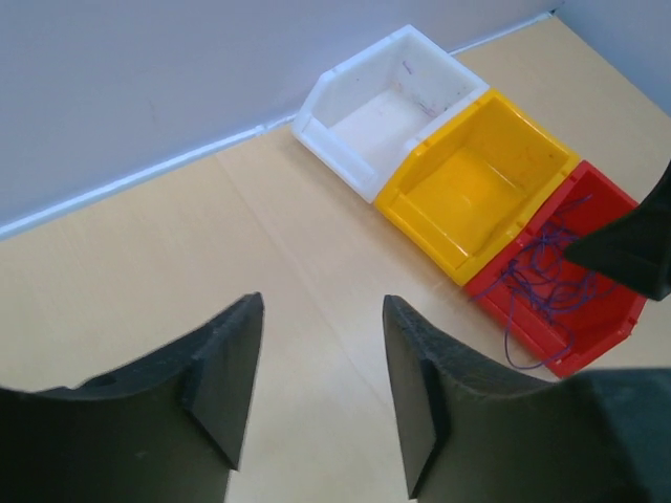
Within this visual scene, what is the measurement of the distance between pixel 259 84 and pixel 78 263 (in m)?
0.242

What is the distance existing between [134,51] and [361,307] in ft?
0.918

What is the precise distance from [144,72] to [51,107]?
2.86 inches

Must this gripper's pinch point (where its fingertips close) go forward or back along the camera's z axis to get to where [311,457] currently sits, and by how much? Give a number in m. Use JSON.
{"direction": "forward", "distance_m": 0.178}

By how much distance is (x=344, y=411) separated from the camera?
13.62 inches

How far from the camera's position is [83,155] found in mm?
358

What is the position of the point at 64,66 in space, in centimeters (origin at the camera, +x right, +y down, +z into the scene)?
(-19.4, -13.5, 28.7)

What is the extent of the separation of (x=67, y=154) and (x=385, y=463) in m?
0.372

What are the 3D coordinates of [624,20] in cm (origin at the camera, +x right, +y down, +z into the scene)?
(41.9, -34.8, 59.7)

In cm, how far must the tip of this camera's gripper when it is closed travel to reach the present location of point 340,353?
22.7

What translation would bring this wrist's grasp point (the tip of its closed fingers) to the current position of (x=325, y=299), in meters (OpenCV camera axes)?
(-0.006, 0.023, 0.235)

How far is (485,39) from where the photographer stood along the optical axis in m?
0.588

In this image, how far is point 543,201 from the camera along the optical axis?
1.221 ft

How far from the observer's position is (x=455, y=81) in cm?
44.4

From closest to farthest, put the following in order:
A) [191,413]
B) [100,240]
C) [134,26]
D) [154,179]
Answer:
[191,413] < [134,26] < [100,240] < [154,179]

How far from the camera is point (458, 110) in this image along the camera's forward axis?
402mm

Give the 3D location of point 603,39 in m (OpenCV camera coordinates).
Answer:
(0.409, -0.337, 0.627)

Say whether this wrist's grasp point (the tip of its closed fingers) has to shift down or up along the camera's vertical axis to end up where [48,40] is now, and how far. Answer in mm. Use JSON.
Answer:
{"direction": "up", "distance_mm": 159}

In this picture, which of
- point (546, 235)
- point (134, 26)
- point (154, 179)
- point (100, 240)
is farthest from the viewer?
point (546, 235)

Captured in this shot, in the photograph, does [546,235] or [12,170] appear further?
[546,235]

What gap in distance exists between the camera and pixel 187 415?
7.5 centimetres

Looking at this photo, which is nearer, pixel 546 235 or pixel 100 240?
pixel 100 240

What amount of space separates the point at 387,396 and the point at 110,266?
10.72 inches

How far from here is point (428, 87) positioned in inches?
18.68

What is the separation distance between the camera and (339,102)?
43.5 centimetres

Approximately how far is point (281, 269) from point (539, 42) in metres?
0.527

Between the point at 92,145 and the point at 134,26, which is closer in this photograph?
the point at 134,26
